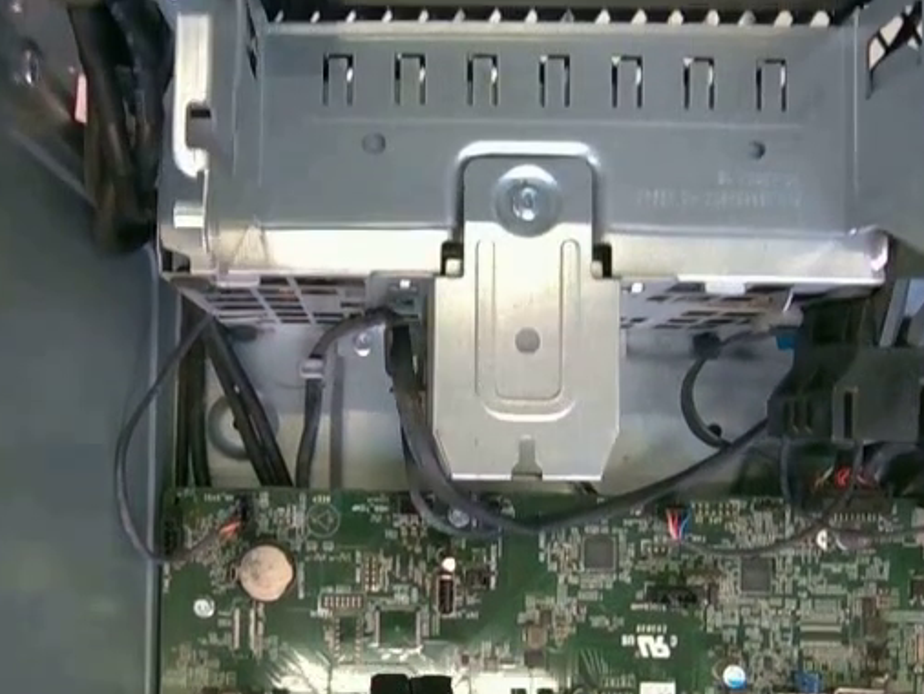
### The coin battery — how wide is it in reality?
2.0 cm.

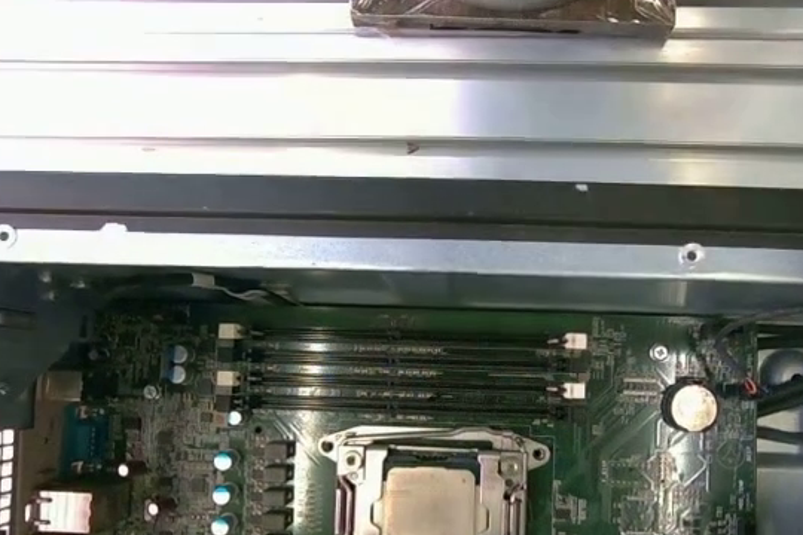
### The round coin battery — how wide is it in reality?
2.4 cm.

